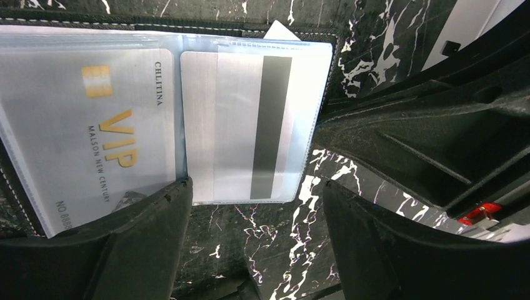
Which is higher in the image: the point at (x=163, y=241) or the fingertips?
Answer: The fingertips are higher in the image.
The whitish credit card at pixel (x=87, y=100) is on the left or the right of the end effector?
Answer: Relative to the end effector, the whitish credit card at pixel (x=87, y=100) falls on the left.
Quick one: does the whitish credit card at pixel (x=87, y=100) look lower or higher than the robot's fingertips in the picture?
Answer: In the picture, the whitish credit card at pixel (x=87, y=100) appears higher than the robot's fingertips.
